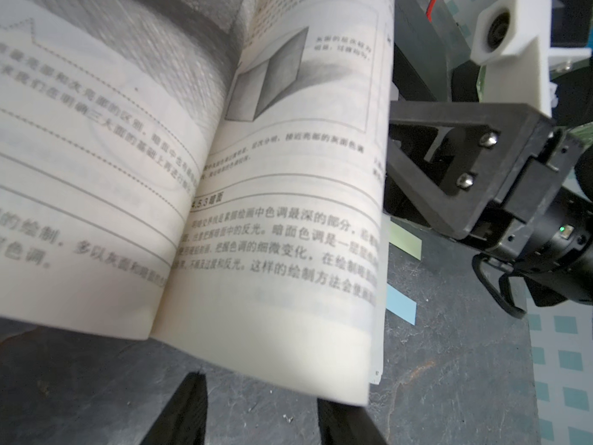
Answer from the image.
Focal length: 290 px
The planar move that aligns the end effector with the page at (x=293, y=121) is one centimetre right and seven centimetres up.
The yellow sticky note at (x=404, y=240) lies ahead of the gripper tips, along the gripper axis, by eighteen centimetres.
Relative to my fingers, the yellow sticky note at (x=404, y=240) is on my right.
